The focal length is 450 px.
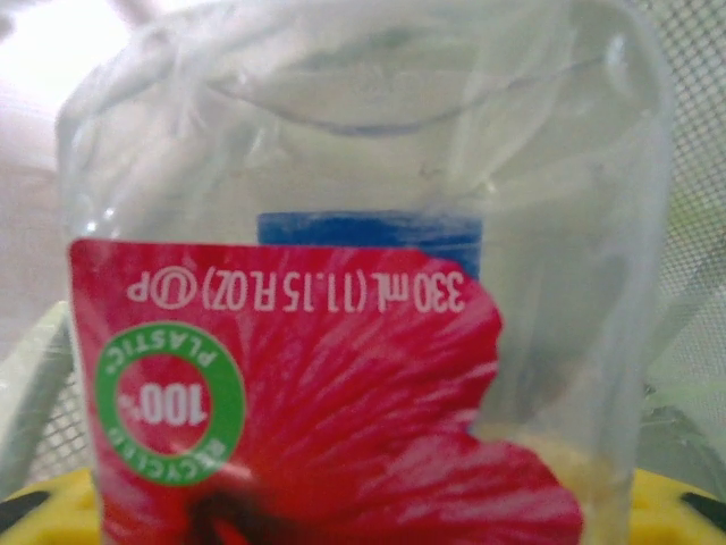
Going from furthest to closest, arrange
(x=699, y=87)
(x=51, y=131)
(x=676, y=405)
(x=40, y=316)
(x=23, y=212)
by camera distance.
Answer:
1. (x=40, y=316)
2. (x=676, y=405)
3. (x=23, y=212)
4. (x=51, y=131)
5. (x=699, y=87)

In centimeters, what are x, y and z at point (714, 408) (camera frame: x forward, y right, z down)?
(25.0, 19.8, 7.4)

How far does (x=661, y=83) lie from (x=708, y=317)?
12.7cm

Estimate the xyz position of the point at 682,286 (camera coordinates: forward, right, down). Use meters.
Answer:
(0.202, 0.146, 0.005)

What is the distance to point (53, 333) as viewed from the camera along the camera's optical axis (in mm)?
116

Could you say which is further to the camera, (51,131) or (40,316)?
(40,316)

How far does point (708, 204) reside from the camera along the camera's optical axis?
0.523ft

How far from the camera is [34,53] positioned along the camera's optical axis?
0.180 metres

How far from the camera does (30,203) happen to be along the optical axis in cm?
24.8

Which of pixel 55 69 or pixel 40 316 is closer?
pixel 55 69

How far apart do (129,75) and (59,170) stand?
0.258 feet

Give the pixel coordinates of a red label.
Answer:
(340,341)

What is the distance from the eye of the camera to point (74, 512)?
5.9 cm

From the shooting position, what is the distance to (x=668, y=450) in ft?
0.942

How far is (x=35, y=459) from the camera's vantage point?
0.107m

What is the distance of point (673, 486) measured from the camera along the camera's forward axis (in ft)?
0.216

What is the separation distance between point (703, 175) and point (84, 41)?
9.41 inches

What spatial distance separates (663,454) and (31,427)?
0.340m
